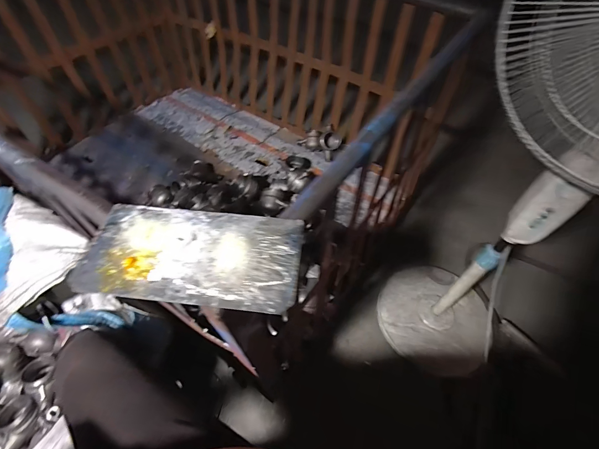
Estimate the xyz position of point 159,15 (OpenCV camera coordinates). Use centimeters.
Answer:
(-62.0, -92.7, 136.7)

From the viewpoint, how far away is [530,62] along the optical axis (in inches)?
15.54

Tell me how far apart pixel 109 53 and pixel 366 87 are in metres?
1.142

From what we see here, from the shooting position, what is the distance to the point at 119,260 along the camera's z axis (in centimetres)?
34.5

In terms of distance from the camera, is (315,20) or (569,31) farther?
(315,20)

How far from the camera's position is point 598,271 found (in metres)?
1.446

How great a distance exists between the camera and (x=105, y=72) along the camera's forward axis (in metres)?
1.413

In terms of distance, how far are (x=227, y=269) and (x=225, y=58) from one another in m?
1.410

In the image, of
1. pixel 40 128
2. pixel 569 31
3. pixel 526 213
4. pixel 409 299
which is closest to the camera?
pixel 569 31

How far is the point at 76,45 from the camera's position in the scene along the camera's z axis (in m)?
1.236

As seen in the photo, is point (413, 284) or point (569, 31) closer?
point (569, 31)

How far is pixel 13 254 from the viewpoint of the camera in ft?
2.070

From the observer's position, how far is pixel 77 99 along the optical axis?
140.8 centimetres

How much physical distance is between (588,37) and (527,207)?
336 millimetres

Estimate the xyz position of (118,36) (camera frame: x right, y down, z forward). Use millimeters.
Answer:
(-785, -818, 1340)

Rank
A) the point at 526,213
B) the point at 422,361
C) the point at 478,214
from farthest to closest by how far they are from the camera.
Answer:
the point at 478,214 → the point at 422,361 → the point at 526,213

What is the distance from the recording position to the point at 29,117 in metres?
1.272

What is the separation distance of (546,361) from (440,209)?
2.053 ft

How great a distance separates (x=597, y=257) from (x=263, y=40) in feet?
5.906

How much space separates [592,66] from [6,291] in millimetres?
947

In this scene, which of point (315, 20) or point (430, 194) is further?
point (430, 194)

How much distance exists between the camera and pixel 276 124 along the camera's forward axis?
1.569 m

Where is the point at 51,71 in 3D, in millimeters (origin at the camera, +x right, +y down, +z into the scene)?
(-959, -592, 1193)
